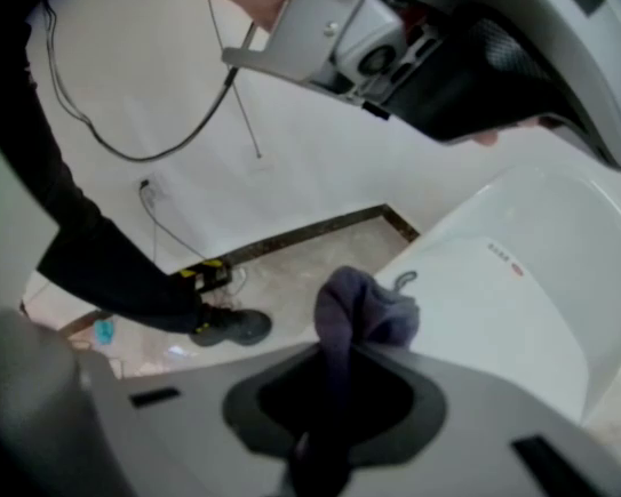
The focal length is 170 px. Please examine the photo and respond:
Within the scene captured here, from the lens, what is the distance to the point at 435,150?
50.3 centimetres

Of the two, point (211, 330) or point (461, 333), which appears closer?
point (461, 333)

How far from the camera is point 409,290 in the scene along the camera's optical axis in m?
0.150

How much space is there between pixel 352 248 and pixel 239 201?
497mm

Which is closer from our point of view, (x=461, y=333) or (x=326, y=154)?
(x=461, y=333)

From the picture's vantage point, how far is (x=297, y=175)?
0.579 meters

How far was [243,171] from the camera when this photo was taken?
0.502 metres

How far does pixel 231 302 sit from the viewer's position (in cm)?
61.0

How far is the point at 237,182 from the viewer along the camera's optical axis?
517 mm

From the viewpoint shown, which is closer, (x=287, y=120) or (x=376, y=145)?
(x=287, y=120)

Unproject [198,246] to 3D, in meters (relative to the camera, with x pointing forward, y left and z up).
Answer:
(0.601, 0.418, 0.012)

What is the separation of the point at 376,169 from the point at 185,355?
1032mm

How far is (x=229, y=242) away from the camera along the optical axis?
0.647m

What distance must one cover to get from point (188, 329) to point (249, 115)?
1.947 ft

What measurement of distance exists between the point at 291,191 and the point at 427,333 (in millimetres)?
591

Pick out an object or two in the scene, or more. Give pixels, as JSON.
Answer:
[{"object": "cloth", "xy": [361, 309]}, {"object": "lid", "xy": [504, 302]}]

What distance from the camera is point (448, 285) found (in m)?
0.145

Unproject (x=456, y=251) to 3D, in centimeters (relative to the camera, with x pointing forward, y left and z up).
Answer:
(17.4, -18.5, -0.2)
